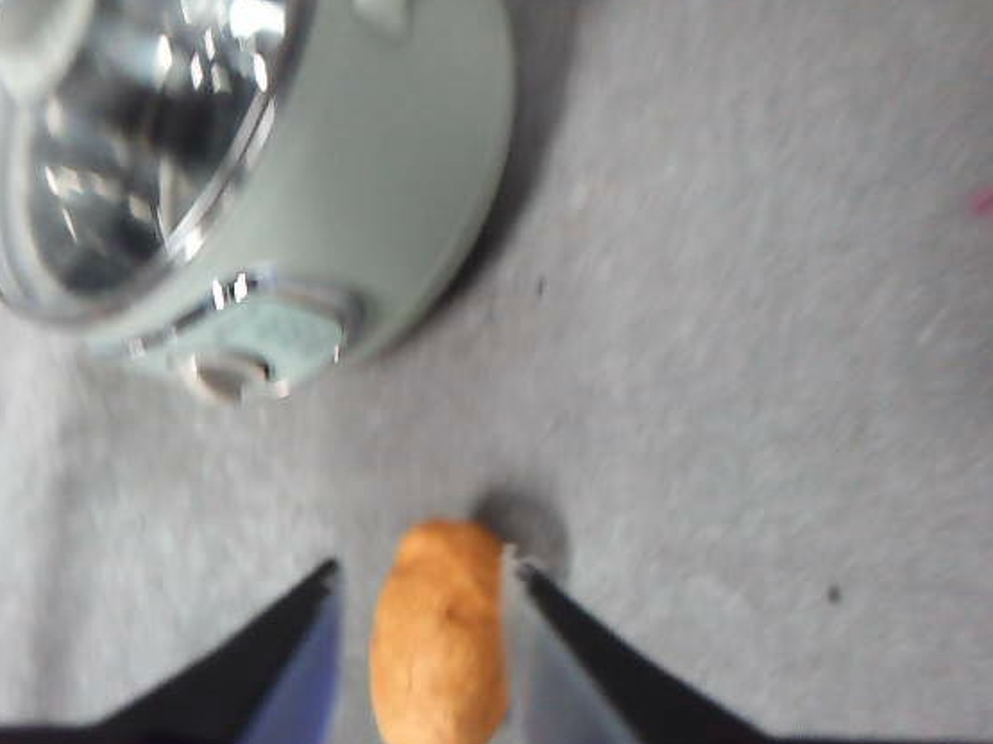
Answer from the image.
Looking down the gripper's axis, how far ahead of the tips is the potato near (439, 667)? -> ~13.7 cm
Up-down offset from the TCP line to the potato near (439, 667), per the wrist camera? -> down by 11.8 cm
